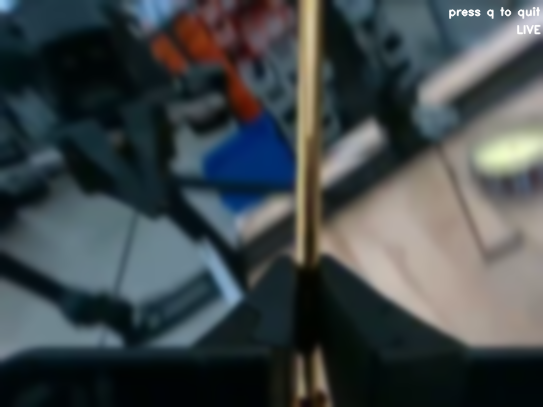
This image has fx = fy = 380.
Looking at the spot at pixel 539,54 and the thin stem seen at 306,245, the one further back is the spot at pixel 539,54.
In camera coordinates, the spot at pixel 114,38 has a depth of 9.2 inches.
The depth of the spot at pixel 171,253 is 112.6 inches.
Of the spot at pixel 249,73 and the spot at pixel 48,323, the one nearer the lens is the spot at pixel 249,73.
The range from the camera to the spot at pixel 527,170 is 10.6 inches.
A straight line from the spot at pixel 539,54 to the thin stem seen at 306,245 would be 28.0 inches long.
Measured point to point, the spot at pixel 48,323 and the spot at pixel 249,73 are 105.1 inches apart.
